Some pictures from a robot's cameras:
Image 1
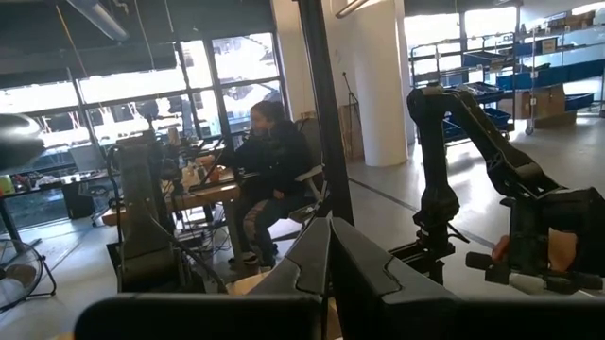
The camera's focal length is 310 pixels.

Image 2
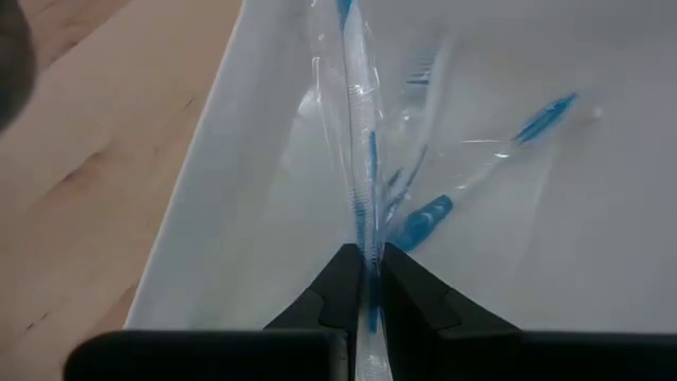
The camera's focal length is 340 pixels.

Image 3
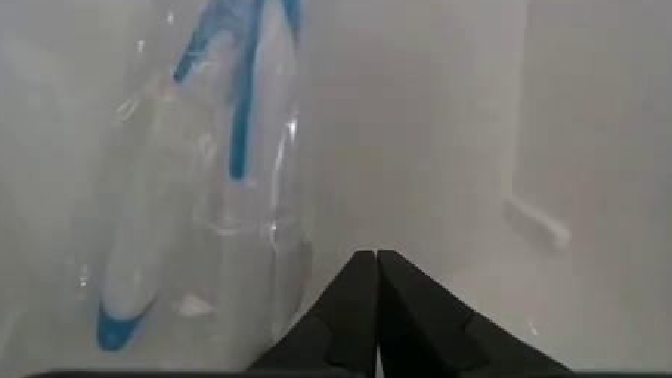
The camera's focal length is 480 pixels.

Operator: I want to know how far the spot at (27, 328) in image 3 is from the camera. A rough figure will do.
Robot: roughly 0.1m
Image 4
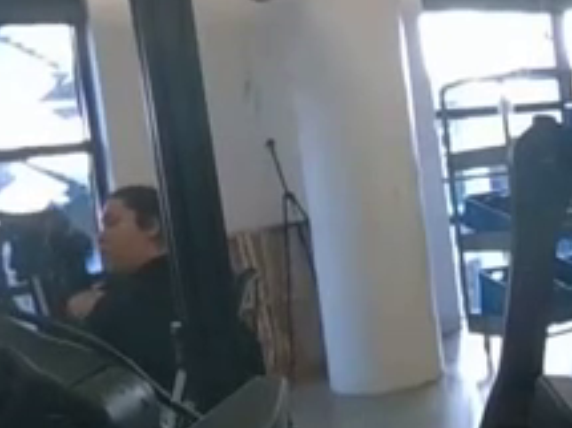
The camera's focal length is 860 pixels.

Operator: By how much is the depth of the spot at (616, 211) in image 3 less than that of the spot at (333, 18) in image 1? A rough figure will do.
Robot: 4.4m
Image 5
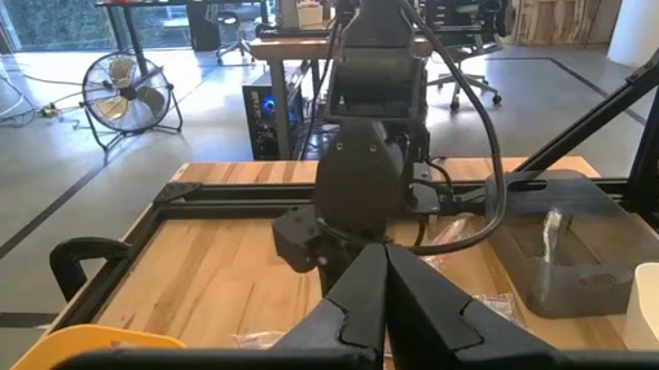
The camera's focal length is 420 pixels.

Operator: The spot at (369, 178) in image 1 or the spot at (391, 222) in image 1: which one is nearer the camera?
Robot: the spot at (391, 222) in image 1
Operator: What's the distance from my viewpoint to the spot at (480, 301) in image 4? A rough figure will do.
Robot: roughly 5.0m
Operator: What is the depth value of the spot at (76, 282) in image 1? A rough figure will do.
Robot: roughly 2.8m
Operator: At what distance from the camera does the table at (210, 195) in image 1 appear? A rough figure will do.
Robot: roughly 1.8m
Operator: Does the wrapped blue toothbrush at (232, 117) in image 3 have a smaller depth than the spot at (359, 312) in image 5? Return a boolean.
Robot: false
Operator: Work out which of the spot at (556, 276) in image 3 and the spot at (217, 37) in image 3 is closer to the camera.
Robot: the spot at (217, 37) in image 3
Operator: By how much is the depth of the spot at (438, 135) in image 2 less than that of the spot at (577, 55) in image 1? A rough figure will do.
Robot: 4.5m
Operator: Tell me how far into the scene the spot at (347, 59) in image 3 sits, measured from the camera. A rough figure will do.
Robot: roughly 0.1m
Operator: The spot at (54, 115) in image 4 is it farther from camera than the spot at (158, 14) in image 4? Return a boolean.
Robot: true
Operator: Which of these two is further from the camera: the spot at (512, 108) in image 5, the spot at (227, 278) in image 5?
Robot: the spot at (512, 108) in image 5
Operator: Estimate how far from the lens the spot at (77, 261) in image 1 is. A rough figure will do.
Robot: roughly 3.2m
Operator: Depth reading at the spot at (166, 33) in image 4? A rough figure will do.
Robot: roughly 0.6m
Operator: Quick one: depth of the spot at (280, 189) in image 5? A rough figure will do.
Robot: roughly 0.7m
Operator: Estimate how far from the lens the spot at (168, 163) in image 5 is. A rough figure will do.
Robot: roughly 2.8m
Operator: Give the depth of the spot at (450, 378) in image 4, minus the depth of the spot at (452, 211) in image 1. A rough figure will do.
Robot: 4.0m
